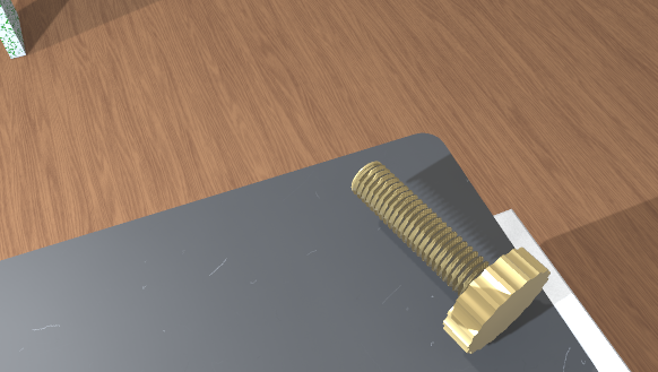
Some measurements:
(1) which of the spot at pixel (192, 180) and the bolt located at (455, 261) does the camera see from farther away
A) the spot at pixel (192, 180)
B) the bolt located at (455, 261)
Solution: A) the spot at pixel (192, 180)
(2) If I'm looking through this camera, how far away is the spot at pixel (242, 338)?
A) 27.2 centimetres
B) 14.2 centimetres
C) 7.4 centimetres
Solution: A) 27.2 centimetres
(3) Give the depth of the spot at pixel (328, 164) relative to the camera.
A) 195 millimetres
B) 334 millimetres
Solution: B) 334 millimetres
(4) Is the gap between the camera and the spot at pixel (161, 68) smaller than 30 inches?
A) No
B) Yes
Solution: A) No
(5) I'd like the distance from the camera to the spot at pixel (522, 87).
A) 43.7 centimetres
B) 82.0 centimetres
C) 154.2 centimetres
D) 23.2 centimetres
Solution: C) 154.2 centimetres
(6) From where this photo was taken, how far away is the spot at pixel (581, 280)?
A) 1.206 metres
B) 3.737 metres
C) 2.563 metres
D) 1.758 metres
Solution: A) 1.206 metres
